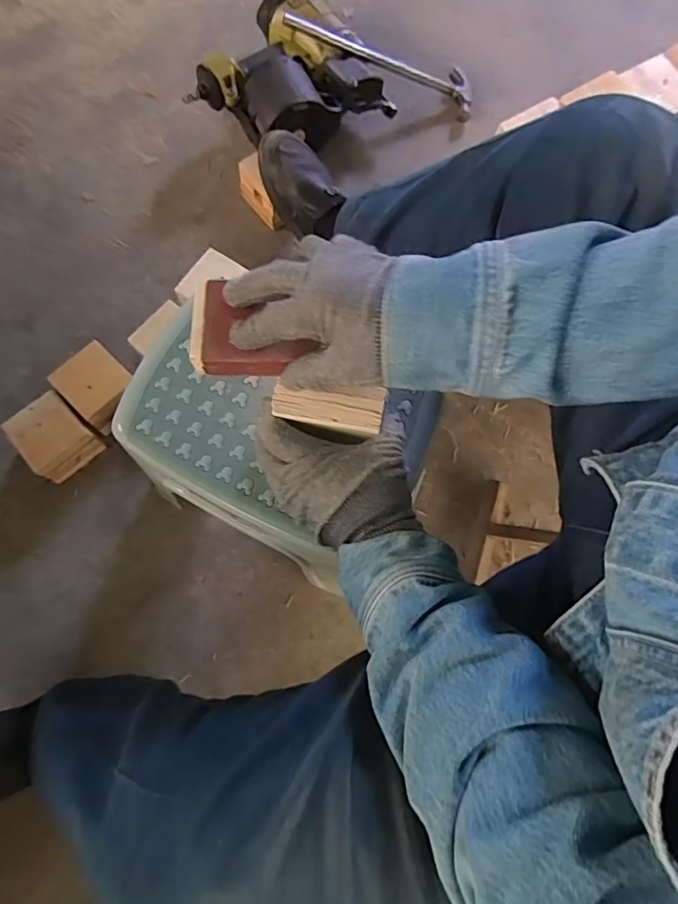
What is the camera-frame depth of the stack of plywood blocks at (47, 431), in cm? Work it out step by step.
Edge pixels: (29, 404), (80, 470)
Actual size across the view ≈ 12.8 cm
Size in pixels = √((80 − 29)² + (470 − 404)²) = 83 px
Focal length ≈ 520 px
Distance = focal length × actual size ÷ size in pixels = 520 × 12.8 ÷ 83 = 80.2 cm
